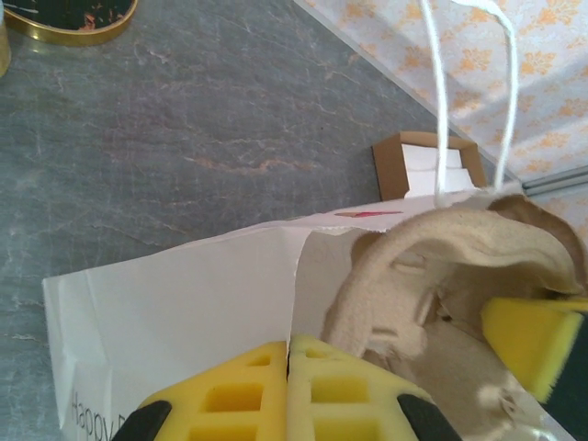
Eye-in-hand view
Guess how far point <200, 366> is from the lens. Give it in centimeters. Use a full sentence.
The camera is separated from point <200, 366> by 13.6 cm.
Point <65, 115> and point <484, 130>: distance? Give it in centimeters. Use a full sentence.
Between point <65, 115> and point <484, 130>, the distance is 76.0 cm.
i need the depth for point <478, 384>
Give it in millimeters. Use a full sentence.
The distance between the lens and point <478, 384> is 165 mm.
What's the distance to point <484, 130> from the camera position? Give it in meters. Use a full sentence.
From the viewpoint of this photo, point <484, 130> is 0.760 m away.
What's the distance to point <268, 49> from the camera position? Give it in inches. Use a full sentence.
Along the camera's viewing axis, point <268, 49> is 19.3 in out.
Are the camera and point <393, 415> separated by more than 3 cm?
Yes
